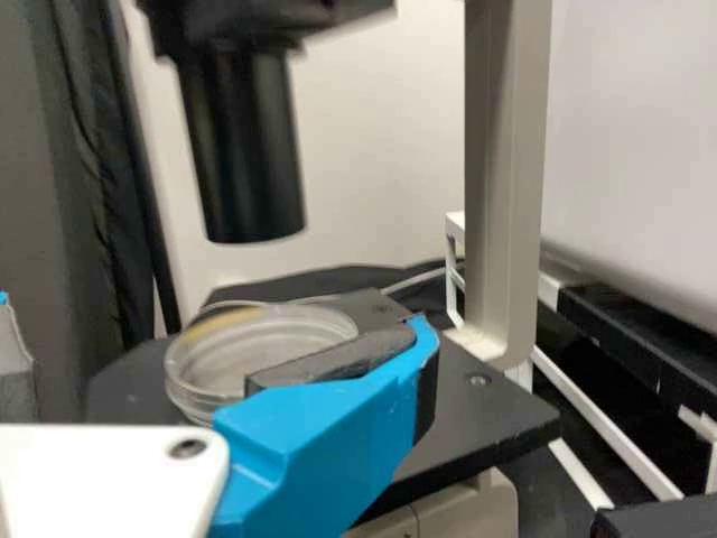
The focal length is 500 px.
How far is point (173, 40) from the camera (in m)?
0.181
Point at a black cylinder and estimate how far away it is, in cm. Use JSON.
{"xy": [235, 83], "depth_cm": 18.4}
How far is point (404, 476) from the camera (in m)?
0.184
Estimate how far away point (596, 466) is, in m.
0.431
